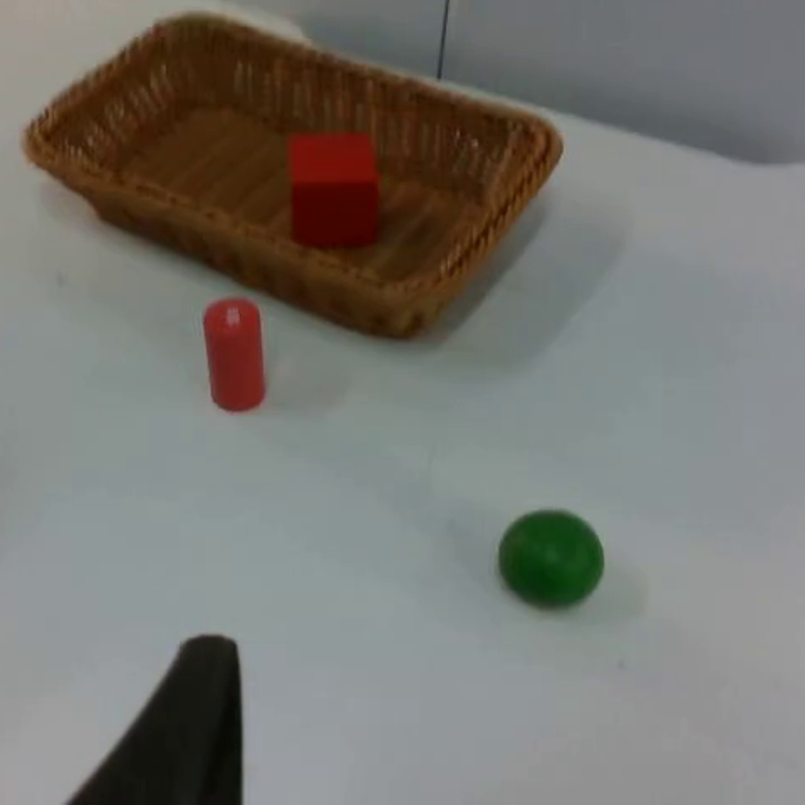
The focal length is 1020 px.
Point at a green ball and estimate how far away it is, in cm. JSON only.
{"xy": [549, 557], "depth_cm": 43.7}
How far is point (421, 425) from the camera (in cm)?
53.7
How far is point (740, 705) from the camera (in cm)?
42.8
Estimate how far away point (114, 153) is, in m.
0.68
